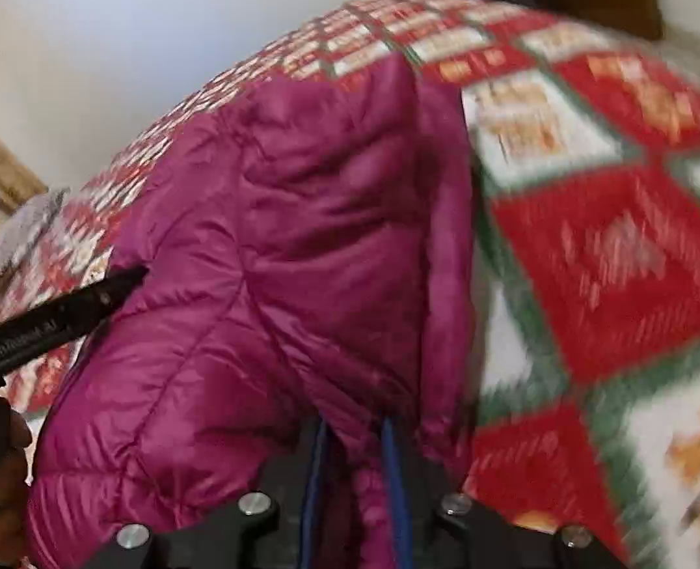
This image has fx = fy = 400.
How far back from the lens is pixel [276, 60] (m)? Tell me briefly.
It's about 0.753 m away.

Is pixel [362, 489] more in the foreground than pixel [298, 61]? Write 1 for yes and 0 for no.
1

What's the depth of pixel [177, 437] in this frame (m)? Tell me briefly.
It's about 0.090 m away.

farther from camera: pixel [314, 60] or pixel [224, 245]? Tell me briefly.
That's pixel [314, 60].

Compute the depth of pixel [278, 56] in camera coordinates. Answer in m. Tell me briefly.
0.795 m from the camera.

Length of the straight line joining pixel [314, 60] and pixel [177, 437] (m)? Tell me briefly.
My estimate is 0.628 m.

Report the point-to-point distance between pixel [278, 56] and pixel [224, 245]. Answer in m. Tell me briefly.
Somewhere around 0.835 m.

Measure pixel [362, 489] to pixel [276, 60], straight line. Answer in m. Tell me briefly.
About 0.859 m, straight-line.

